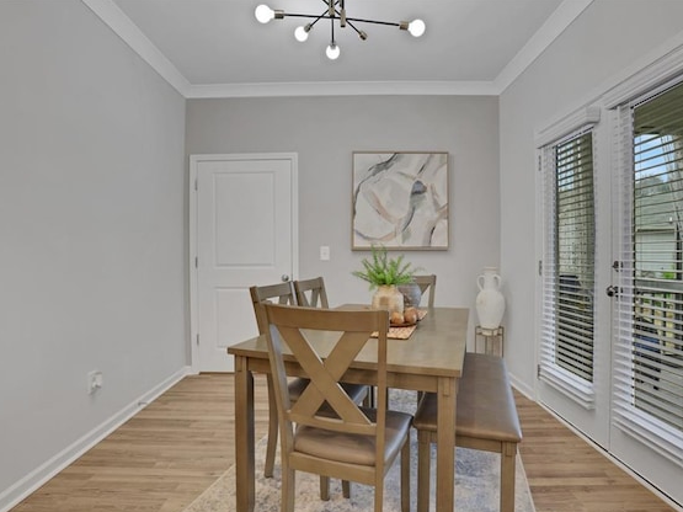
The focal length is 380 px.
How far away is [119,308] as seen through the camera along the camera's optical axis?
2.54 metres

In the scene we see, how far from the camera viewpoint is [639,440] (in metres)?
1.84

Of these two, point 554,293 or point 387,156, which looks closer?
point 554,293

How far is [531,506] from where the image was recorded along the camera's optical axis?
168 centimetres

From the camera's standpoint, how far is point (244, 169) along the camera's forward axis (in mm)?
3570

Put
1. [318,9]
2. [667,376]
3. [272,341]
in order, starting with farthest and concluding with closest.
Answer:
1. [318,9]
2. [667,376]
3. [272,341]

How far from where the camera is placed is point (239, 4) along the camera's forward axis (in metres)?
2.38

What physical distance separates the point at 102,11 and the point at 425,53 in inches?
86.9

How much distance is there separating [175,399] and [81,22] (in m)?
2.56

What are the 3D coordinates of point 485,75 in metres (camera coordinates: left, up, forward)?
(-1.25, 1.57, 3.37)

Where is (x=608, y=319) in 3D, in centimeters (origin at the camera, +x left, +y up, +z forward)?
(-146, -35, 210)

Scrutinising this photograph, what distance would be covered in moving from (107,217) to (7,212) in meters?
0.73

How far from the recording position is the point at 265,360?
146 centimetres

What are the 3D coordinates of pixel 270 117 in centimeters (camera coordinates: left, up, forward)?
(66, 128, 356)

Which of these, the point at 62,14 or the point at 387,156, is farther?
the point at 387,156

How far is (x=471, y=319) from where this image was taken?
3.59 meters

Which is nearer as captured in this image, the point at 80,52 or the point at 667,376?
the point at 667,376

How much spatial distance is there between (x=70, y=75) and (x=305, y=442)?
2274 mm

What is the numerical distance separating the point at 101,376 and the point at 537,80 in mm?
3591

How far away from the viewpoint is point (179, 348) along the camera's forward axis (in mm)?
3434

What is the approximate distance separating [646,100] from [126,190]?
10.1ft

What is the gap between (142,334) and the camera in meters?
2.82

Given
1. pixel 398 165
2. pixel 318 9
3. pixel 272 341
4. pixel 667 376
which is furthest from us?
pixel 398 165
